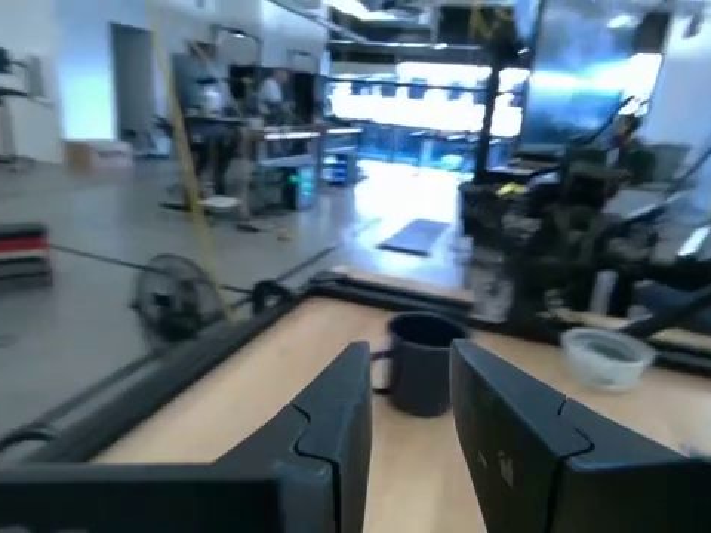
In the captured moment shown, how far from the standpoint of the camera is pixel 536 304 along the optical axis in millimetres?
767

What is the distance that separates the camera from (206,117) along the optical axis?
4670mm

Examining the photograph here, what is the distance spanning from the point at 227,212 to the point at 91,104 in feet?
7.750

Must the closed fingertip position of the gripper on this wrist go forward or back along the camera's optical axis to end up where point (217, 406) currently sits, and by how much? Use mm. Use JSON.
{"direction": "forward", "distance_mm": 429}

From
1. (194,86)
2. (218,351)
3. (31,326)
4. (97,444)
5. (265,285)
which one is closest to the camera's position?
(97,444)

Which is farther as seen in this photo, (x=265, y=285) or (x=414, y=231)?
(x=414, y=231)

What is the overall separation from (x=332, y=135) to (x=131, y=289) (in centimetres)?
308.4

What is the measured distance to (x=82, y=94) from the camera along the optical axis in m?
5.448

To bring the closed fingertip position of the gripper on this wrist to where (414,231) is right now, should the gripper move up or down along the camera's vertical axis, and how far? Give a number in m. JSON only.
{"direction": "up", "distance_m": 0.348}

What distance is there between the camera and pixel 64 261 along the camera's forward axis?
3593mm

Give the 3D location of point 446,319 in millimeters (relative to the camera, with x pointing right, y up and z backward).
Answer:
(112, -65, -586)

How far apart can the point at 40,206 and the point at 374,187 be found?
3.374 metres

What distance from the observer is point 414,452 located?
0.487 metres

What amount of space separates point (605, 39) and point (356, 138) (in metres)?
2.898

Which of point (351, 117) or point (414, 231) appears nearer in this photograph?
point (414, 231)

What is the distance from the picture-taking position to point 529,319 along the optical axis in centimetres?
77.3

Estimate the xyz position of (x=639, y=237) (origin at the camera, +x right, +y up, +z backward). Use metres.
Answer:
(0.356, 0.036, -0.592)

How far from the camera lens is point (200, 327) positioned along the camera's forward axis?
77.19 inches

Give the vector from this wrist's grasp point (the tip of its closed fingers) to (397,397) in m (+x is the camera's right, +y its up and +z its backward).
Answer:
(0.037, -0.131, -0.443)

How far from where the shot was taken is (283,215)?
4.996m

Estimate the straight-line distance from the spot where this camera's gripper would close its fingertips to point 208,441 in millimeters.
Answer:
432

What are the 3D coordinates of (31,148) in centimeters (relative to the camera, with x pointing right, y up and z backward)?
(-351.1, 127.7, -522.6)

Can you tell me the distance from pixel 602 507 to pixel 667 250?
1193 mm

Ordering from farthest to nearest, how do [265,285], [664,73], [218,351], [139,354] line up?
[664,73] → [139,354] → [265,285] → [218,351]

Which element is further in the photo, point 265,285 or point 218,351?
point 265,285

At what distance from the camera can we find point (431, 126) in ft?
16.840

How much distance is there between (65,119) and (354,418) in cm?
643.1
